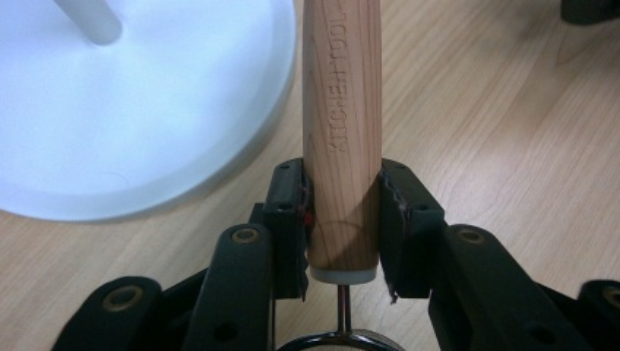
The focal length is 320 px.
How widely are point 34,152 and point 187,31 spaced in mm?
99

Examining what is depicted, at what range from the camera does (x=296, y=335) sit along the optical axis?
0.490ft

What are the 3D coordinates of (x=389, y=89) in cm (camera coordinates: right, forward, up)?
(4.6, 17.9, 4.8)

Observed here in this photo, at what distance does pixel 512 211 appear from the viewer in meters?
0.167

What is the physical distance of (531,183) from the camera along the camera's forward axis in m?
0.170

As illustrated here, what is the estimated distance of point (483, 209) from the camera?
16.6cm

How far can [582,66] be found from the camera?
0.187 meters

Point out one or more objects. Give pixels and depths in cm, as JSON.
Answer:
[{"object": "pale wooden handle", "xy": [341, 110], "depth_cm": 8.2}]

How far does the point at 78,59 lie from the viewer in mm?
167

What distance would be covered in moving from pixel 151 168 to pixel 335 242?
0.359ft

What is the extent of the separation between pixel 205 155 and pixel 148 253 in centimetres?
5.6

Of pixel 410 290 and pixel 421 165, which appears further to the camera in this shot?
pixel 421 165

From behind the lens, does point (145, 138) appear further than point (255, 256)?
Yes

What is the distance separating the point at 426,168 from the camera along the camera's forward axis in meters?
0.170

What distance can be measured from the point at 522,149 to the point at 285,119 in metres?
0.132

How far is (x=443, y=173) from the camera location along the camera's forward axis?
0.170 m

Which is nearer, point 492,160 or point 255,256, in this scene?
point 255,256

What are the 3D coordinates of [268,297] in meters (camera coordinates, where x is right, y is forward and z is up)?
(-0.007, 0.055, -0.021)
